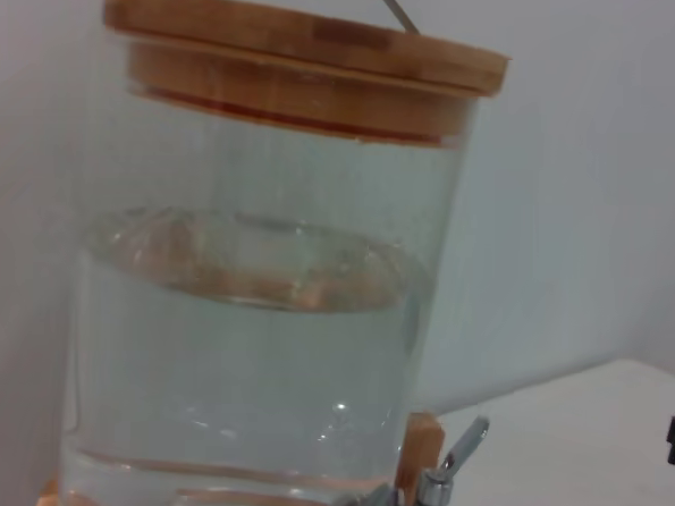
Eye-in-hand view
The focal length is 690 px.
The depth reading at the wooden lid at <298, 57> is 19.8cm.
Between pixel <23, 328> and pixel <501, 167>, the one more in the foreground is pixel <23, 328>.
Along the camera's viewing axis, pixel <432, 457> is 34.5cm out.
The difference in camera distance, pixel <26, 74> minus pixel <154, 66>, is 7.9cm.
